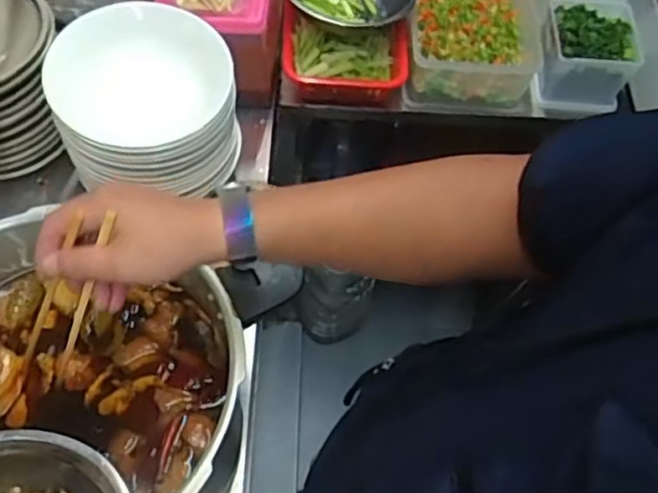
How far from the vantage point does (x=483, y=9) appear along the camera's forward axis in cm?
94.1

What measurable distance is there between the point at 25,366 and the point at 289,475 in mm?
945

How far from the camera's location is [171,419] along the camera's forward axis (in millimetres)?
608

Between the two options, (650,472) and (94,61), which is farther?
(94,61)

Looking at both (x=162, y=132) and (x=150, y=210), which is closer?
(x=150, y=210)

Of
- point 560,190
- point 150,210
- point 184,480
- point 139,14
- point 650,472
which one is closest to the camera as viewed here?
point 650,472

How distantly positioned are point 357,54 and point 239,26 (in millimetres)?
169

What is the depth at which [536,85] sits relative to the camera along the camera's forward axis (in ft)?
2.873

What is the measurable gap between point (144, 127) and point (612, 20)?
622mm

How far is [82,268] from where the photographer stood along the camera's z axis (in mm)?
450

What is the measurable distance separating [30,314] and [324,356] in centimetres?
100.1

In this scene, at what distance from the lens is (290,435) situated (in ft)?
4.939

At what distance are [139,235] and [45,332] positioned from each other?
0.262m

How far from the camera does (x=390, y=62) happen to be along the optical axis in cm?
87.4

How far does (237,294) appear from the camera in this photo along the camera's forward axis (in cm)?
59.7

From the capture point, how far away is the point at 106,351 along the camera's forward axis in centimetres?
63.6

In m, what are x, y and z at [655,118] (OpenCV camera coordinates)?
(0.202, -0.079, 0.411)

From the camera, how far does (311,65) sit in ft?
2.824

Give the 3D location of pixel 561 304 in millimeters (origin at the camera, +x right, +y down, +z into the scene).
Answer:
(123, 31, 351)

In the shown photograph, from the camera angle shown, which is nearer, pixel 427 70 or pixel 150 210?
pixel 150 210

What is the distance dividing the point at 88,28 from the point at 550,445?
0.676 metres

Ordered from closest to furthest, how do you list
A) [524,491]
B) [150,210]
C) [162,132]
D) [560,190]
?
[524,491] → [560,190] → [150,210] → [162,132]

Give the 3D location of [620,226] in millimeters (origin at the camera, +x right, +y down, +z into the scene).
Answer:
(154, -10, 350)
